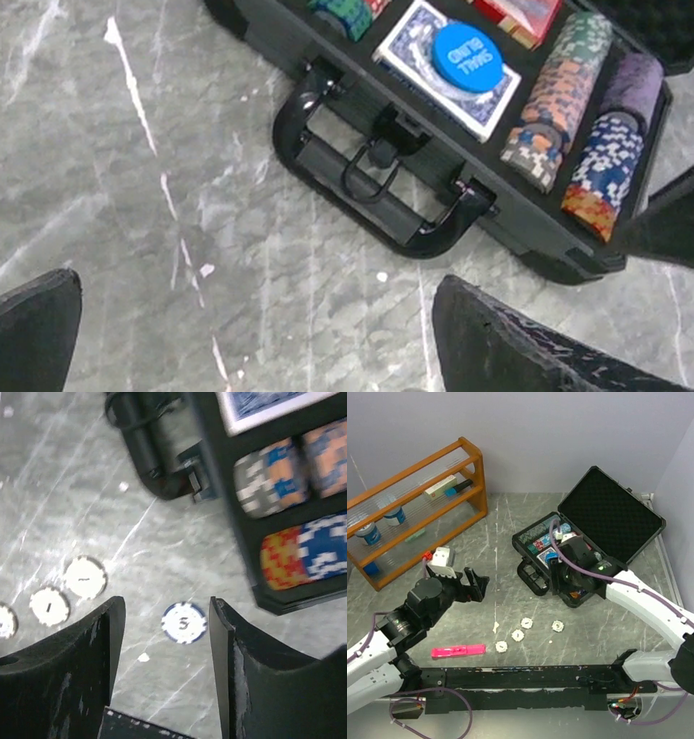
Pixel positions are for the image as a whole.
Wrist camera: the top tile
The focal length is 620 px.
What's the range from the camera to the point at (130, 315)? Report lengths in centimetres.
About 31.4 centimetres from the camera.
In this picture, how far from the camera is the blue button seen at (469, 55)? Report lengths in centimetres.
Depth: 40.1 centimetres.
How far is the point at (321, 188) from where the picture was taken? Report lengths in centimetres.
It's roughly 39.0 centimetres from the lens.
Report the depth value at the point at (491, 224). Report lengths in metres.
Maybe 0.427 metres.
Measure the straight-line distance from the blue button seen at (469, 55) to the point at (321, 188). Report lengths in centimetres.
I get 12.5 centimetres.
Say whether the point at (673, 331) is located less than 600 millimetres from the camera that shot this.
Yes
